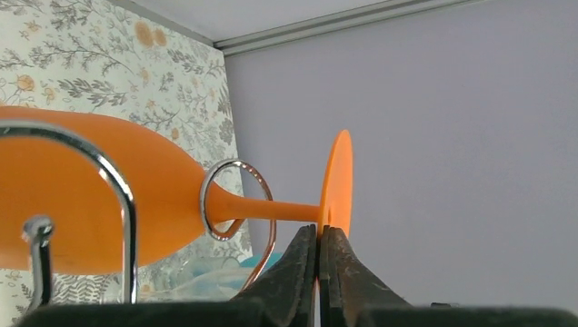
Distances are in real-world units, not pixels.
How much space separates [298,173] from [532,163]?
47.3 centimetres

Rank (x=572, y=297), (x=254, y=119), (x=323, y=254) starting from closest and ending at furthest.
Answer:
(x=323, y=254)
(x=572, y=297)
(x=254, y=119)

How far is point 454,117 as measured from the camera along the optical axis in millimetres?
751

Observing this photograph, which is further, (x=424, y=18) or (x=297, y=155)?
(x=297, y=155)

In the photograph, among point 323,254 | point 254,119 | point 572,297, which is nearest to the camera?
point 323,254

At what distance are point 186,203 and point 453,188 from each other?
0.70 metres

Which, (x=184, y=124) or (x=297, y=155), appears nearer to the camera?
(x=184, y=124)

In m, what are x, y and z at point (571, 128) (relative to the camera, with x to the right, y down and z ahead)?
(0.521, -0.066, 0.672)

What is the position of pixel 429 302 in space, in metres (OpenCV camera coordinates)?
(0.294, 0.290, 0.777)

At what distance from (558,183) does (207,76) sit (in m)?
0.71

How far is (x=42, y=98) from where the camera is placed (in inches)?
18.85

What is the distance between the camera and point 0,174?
0.15 metres

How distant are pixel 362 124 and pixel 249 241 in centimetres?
35.9

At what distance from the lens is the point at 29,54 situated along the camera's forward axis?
473 mm

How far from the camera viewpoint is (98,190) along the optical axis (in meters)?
0.15

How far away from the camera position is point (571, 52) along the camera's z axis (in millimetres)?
672

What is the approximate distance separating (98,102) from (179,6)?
0.817 ft

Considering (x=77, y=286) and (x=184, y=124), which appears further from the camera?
(x=184, y=124)

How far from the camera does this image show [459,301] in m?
0.75

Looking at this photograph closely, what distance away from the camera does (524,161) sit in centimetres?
70.2

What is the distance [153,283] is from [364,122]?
19.75 inches

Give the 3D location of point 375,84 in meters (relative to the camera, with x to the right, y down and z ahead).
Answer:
(0.181, -0.162, 0.806)

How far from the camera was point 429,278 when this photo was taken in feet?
2.54
